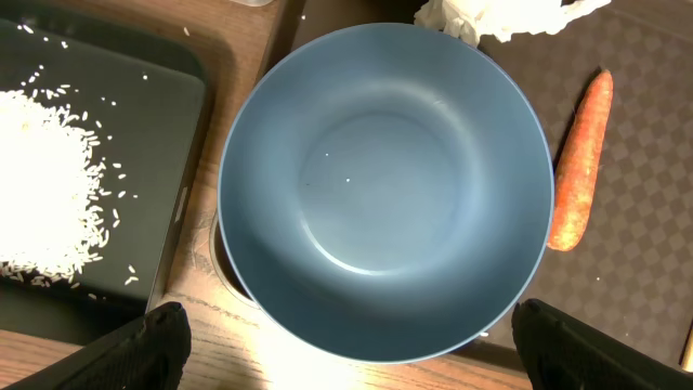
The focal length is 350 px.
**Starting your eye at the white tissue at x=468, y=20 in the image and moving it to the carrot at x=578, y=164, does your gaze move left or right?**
right

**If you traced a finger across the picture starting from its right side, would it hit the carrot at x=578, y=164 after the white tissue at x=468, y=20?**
no

